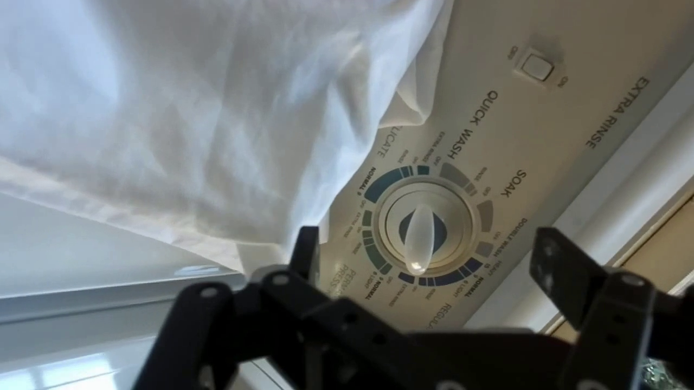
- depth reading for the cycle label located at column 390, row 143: 26 cm.
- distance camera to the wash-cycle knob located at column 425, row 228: 25 cm.
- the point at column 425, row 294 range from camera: 29 cm.
